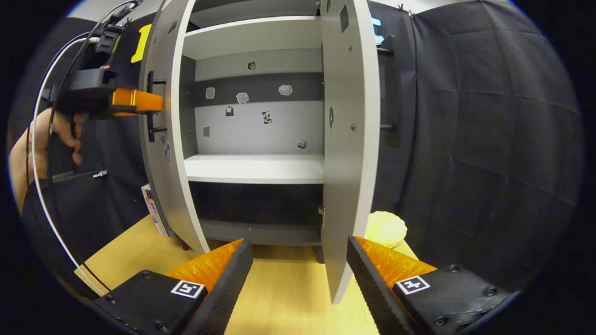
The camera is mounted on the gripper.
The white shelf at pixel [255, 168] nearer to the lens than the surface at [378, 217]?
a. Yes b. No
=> a
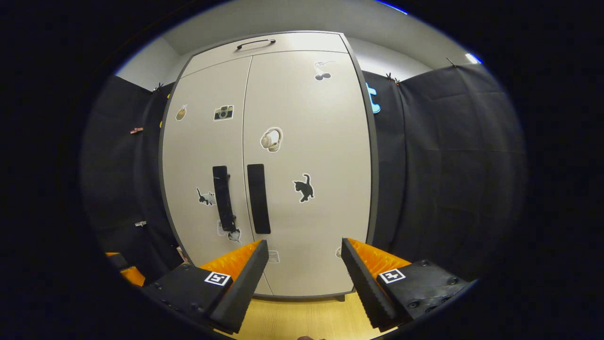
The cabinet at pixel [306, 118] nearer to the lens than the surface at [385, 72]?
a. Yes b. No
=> a
